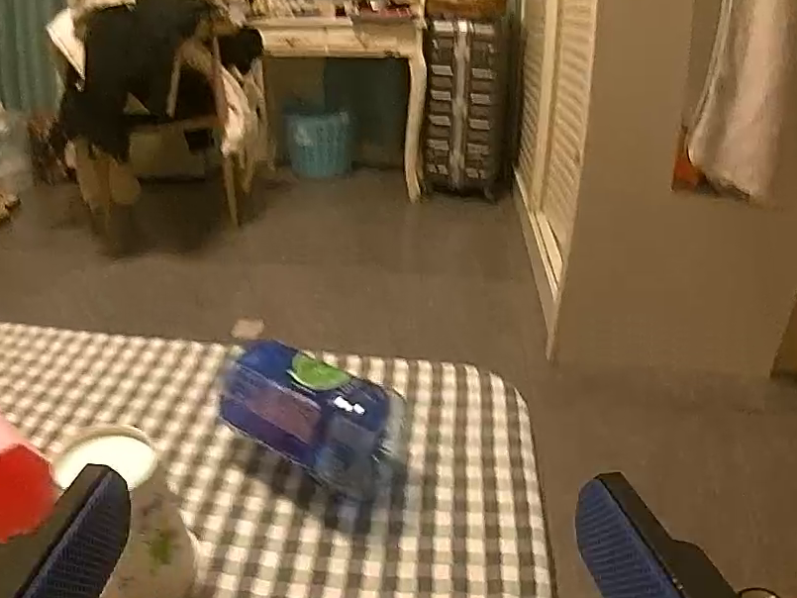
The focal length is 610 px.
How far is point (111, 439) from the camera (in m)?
0.289
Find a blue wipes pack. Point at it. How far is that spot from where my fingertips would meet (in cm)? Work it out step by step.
Where the fingertips would meet: pixel (359, 473), depth ≈ 12.9 cm
Blue wipes pack: pixel (312, 419), depth ≈ 33.9 cm
Ahead = object depth − fingertip depth = 33.9 − 12.9 = 21.0 cm
Right of the fingertips ≈ -2.5 cm
Down from the fingertips ≈ 2.8 cm
Total distance = √(ahead² + right² + down²) = √(21.0² + (-2.5)² + 2.8²) = 21.3 cm
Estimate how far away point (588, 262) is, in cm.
125.3
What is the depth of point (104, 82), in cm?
154.9
